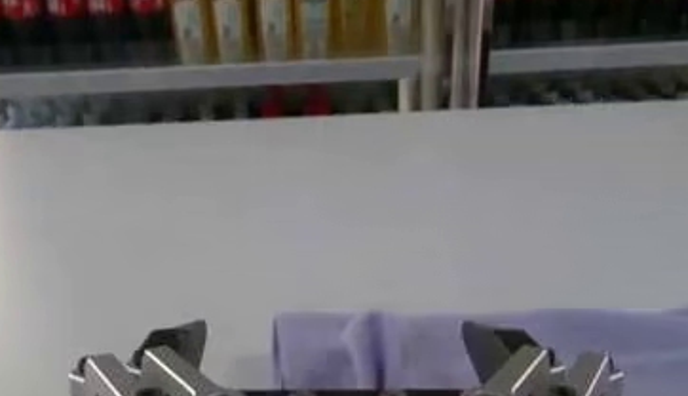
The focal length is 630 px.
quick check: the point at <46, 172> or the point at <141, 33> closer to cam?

the point at <46, 172>

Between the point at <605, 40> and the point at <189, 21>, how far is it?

28.9 inches

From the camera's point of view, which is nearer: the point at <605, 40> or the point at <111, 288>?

the point at <111, 288>

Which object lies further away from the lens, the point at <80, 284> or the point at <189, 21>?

the point at <189, 21>

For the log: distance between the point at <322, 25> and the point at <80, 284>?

31.9 inches

